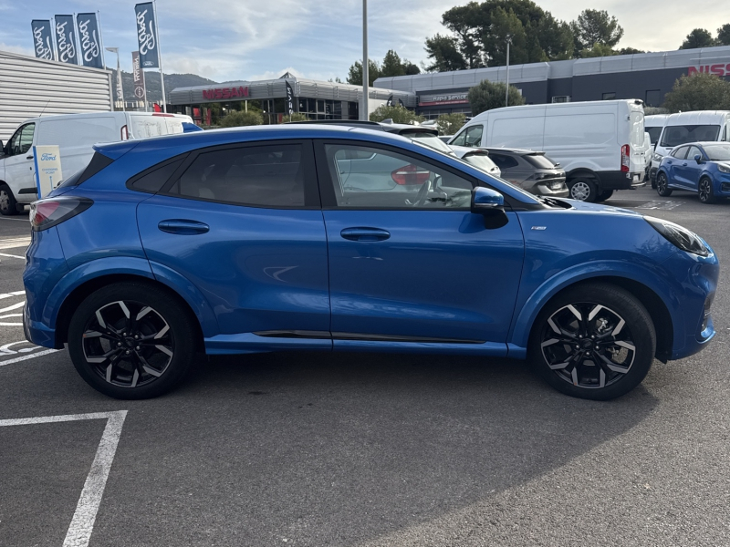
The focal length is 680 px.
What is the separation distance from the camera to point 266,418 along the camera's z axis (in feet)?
12.8

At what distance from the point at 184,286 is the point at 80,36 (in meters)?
40.0

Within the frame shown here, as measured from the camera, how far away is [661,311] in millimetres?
4074

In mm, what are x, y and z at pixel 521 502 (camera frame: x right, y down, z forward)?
(679, 996, 2971)

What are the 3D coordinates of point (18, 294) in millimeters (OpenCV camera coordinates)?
(-3699, 229, 7309)

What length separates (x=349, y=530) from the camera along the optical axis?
2777 millimetres

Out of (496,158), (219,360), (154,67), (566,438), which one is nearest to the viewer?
(566,438)

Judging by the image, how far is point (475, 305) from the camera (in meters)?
4.02

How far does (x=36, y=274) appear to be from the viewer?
4156 mm

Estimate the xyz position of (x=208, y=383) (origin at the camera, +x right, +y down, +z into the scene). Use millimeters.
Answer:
(-1030, 724, 4504)

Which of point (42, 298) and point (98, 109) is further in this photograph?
point (98, 109)

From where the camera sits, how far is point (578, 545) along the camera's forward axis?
104 inches

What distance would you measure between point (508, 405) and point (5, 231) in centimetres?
1161

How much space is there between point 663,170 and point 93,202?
56.0ft

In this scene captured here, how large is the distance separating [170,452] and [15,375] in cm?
192

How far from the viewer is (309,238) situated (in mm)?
3994

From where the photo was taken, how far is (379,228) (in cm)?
398

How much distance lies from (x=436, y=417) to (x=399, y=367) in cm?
89

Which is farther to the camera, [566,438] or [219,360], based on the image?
[219,360]

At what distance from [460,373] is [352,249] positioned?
126 cm

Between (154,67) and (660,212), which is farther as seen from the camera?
(154,67)

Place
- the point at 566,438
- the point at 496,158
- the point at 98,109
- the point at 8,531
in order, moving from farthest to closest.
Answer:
the point at 98,109 → the point at 496,158 → the point at 566,438 → the point at 8,531

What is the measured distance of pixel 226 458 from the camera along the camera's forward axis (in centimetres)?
342
